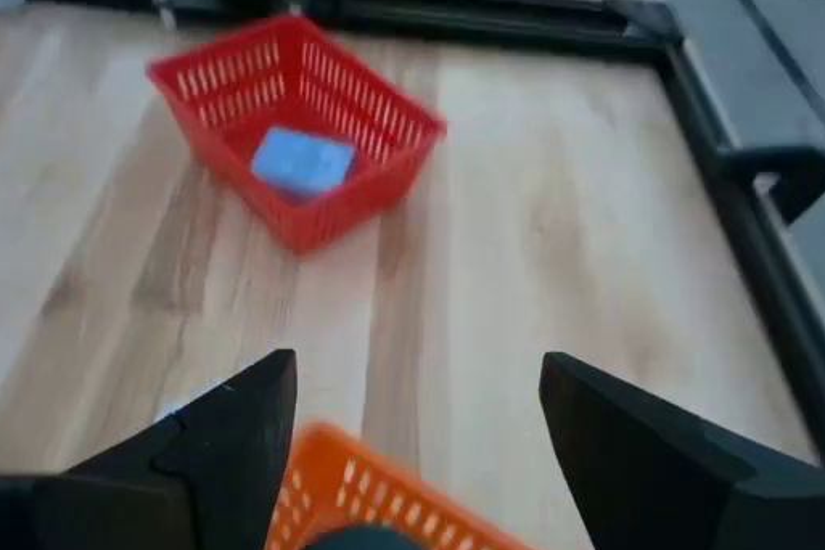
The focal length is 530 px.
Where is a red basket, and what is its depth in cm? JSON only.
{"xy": [267, 79], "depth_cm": 36.7}
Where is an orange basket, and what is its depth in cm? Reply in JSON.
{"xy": [343, 488], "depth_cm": 21.0}
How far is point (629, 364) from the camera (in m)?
0.281
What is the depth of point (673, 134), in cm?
40.0
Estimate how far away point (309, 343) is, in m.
0.276
